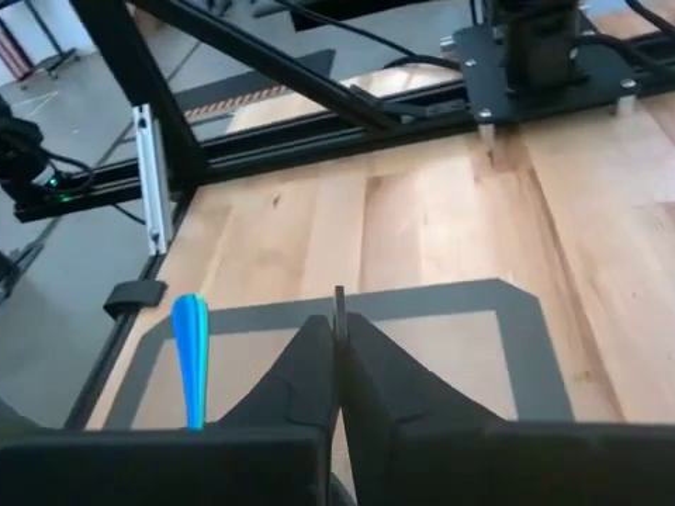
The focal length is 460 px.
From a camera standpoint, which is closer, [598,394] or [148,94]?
[598,394]

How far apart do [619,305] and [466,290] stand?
0.276 feet

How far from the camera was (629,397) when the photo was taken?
241 mm

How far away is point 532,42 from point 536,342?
0.829 ft

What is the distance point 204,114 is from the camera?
8.861 feet

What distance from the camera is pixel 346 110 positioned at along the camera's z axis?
1.429 feet

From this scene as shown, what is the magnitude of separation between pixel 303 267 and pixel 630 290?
21.7 cm

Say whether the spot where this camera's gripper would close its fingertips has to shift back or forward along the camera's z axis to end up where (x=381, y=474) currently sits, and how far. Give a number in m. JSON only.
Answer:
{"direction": "back", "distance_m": 0.040}

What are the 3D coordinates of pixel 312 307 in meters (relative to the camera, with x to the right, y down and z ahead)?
(-0.019, 0.040, 0.336)

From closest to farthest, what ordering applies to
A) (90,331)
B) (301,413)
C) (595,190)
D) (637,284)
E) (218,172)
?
(301,413) → (637,284) → (595,190) → (218,172) → (90,331)

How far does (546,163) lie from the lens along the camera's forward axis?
381 millimetres

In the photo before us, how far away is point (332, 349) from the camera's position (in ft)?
0.278

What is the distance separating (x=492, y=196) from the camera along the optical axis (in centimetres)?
37.1

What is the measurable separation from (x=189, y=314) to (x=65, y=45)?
18.072ft

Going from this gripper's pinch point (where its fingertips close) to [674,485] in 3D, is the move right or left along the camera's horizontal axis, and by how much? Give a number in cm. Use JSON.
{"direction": "right", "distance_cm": 2.7}

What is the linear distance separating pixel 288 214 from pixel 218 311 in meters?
0.118

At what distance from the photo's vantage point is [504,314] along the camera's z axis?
11.52 inches

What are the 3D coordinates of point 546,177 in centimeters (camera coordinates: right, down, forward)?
(16.0, -5.8, 36.9)

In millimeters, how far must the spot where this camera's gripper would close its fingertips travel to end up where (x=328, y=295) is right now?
231

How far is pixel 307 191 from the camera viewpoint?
0.444m

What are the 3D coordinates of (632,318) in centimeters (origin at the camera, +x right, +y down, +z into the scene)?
(16.3, 3.7, 27.0)

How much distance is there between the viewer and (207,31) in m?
0.389

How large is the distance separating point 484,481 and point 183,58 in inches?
166.59

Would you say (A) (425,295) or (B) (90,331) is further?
(B) (90,331)

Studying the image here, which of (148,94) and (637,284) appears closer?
(637,284)

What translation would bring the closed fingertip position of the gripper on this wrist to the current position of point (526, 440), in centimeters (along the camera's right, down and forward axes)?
(1.6, -0.5, -7.3)

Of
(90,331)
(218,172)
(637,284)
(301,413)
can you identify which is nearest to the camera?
(301,413)
